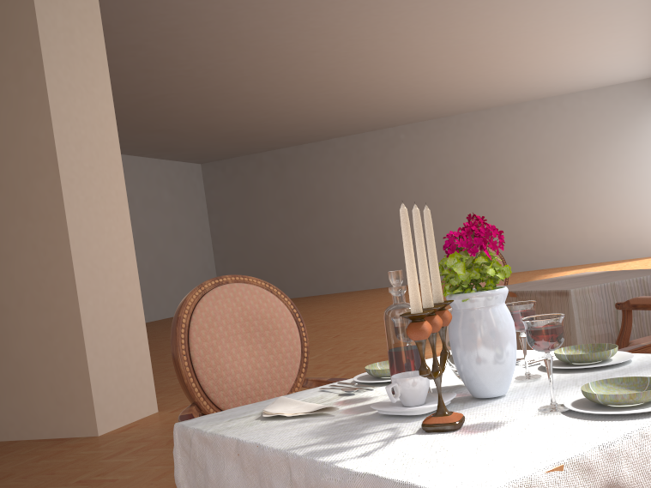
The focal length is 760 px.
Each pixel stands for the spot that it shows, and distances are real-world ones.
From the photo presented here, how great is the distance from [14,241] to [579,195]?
14895 mm

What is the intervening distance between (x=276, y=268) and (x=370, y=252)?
2745mm

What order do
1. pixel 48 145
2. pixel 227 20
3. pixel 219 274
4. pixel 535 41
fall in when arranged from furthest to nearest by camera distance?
pixel 219 274
pixel 535 41
pixel 227 20
pixel 48 145

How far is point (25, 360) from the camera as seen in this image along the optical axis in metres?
5.11

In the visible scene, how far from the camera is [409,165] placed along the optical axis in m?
19.2

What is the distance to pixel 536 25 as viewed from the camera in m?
11.5

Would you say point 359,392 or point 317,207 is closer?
point 359,392

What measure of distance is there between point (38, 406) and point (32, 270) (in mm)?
902

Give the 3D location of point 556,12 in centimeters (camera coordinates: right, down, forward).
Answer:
(331, -332, 1096)

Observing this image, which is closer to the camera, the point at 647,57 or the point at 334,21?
the point at 334,21

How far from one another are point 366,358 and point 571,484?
5.98m

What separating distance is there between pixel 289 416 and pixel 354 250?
1851 centimetres

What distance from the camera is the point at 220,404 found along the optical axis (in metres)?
1.94

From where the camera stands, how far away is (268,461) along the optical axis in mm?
1101

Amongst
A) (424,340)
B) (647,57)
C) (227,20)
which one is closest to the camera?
(424,340)

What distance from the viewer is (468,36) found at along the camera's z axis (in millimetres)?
11659

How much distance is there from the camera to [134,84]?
12.0m

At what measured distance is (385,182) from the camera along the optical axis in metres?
19.4

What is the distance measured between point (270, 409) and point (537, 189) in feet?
57.4

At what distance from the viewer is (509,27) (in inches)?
451

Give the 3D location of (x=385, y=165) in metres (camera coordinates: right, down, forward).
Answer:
(1.53, -2.00, 19.42)

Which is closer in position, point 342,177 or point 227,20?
point 227,20

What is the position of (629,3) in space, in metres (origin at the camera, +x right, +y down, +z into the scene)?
(4.40, -3.46, 10.98)
